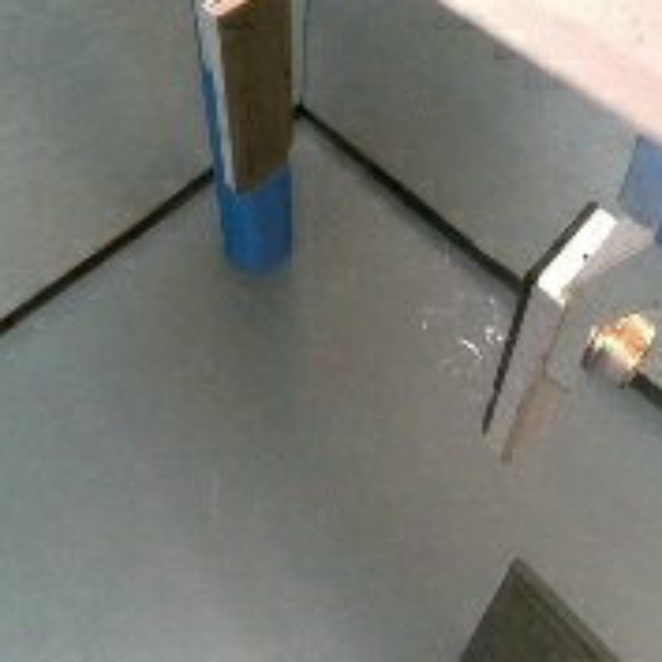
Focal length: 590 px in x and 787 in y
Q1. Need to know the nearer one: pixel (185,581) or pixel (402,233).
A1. pixel (185,581)

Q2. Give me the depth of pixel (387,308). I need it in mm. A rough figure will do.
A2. 319

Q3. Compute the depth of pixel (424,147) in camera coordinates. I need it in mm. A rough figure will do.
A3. 349

